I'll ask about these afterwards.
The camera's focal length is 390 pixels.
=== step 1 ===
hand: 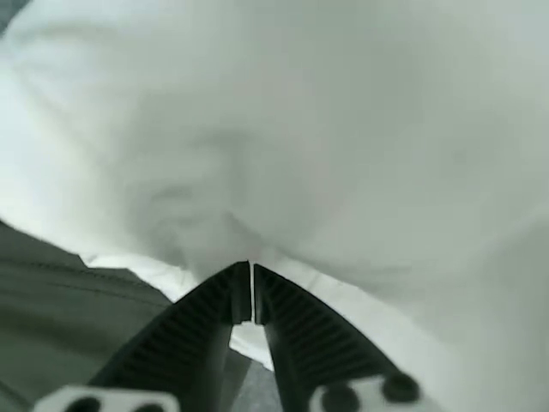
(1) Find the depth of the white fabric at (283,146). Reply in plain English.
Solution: The depth of the white fabric at (283,146) is 0.131 m.
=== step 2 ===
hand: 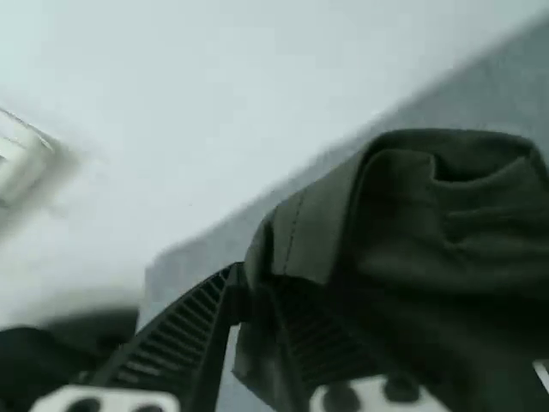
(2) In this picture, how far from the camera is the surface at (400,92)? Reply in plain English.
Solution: The surface at (400,92) has a depth from the camera of 0.470 m.
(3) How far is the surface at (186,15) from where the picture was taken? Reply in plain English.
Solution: The camera sees the surface at (186,15) at a depth of 0.388 m.
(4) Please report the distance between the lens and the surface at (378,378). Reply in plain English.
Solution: From where the picture was taken, the surface at (378,378) is about 0.079 m away.
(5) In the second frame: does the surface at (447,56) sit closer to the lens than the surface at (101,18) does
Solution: no
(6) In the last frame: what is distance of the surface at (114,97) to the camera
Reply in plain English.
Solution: From the lens, the surface at (114,97) is about 0.439 m away.
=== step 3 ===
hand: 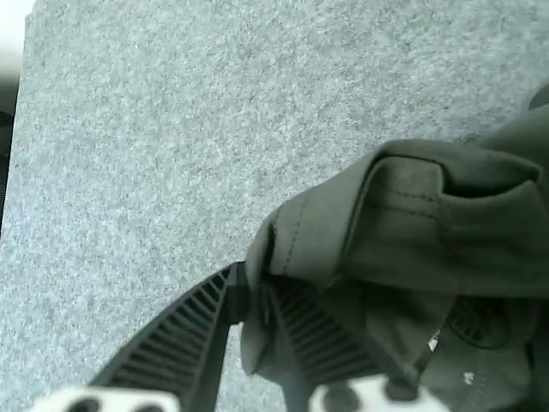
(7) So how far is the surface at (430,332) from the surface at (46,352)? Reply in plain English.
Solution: In the real scene, the surface at (430,332) and the surface at (46,352) are separated by 0.313 m, point to point.
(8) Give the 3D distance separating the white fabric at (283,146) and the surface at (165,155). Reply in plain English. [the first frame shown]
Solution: The vector from the white fabric at (283,146) to the surface at (165,155) has a length of 0.045 m.
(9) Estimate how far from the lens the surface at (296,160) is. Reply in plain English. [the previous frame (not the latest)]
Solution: Relative to the camera, the surface at (296,160) sits at a depth of 0.536 m.
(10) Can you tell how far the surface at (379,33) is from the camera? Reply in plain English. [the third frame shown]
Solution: The distance from the camera to the surface at (379,33) comes out to 0.230 m.
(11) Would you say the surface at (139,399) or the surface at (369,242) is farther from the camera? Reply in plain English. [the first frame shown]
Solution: Of the surface at (139,399) and the surface at (369,242), the more remote from the camera is the surface at (369,242).
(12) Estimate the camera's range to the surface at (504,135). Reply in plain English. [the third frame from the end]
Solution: Relative to the camera, the surface at (504,135) sits at a depth of 0.123 m.
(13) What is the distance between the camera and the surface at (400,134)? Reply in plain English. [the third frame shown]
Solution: The photo places the surface at (400,134) at a depth of 0.212 m.
